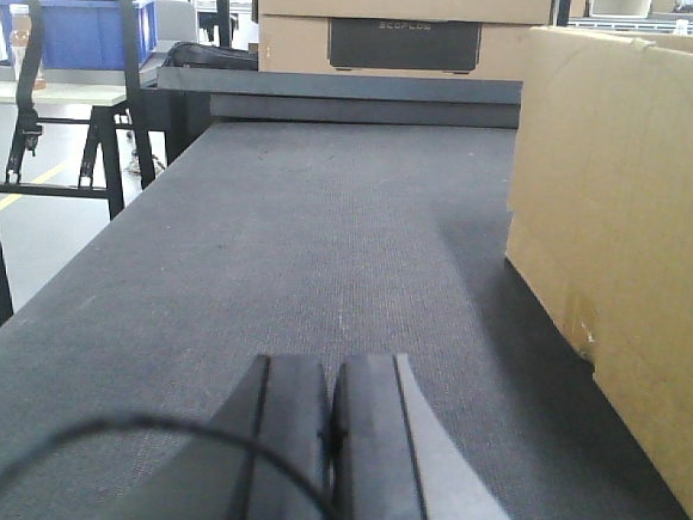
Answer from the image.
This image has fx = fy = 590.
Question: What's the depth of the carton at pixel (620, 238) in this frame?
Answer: ~326 mm.

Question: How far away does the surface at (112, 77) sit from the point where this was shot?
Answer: ~1395 mm.

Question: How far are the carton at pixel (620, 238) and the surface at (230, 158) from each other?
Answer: ~580 mm.

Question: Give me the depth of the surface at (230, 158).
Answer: ~801 mm.

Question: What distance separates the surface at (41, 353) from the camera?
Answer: ~375 mm.

